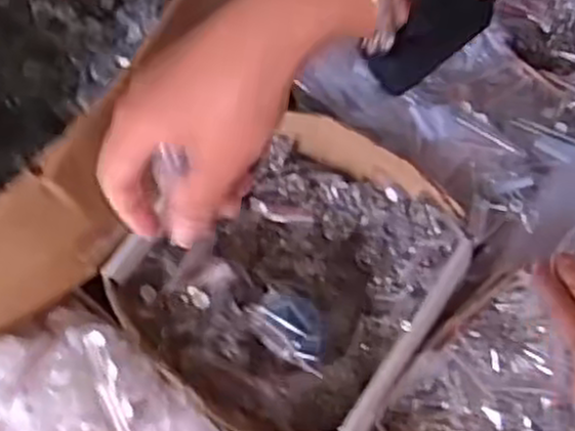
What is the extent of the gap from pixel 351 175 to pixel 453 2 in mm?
262

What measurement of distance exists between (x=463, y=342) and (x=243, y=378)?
0.531ft

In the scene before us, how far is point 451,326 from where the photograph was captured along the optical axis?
55.7 cm

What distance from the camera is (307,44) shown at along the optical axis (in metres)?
0.350

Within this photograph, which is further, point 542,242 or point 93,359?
point 542,242

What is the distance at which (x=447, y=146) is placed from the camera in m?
0.593

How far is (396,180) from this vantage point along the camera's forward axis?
1.939ft

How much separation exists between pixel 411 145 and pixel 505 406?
0.685ft

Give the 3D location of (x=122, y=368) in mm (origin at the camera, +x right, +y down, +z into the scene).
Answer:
(-107, 100, 532)

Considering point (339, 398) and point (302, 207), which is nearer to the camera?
point (339, 398)

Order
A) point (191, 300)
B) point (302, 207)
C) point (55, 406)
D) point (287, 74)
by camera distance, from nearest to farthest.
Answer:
1. point (287, 74)
2. point (55, 406)
3. point (191, 300)
4. point (302, 207)

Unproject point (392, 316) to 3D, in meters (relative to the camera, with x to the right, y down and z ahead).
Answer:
(0.076, 0.074, 0.564)

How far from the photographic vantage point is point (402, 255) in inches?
22.89

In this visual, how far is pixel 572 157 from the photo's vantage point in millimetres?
584

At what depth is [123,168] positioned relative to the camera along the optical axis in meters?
0.406

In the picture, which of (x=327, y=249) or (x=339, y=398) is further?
(x=327, y=249)

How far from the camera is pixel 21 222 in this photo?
458 millimetres

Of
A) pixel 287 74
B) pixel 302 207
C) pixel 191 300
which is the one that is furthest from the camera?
pixel 302 207

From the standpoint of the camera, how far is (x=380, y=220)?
2.023 feet

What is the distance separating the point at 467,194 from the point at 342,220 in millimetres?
101

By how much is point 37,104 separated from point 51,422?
0.722ft

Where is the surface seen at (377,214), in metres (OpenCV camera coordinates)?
(0.071, -0.001, 0.610)

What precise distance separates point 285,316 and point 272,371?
0.129ft
